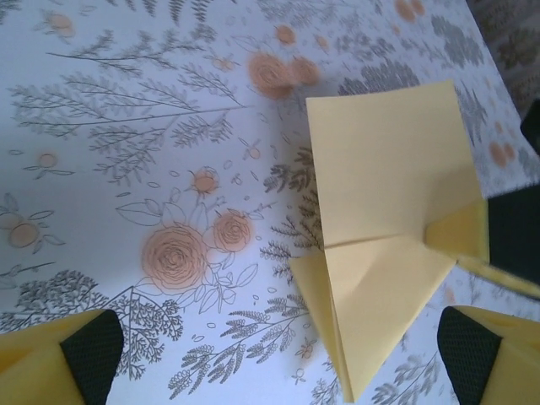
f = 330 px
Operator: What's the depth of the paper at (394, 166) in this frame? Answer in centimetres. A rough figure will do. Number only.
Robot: 22
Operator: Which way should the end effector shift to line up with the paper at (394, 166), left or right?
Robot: right
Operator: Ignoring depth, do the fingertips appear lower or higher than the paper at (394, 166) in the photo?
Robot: lower
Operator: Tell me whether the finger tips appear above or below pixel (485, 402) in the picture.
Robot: above
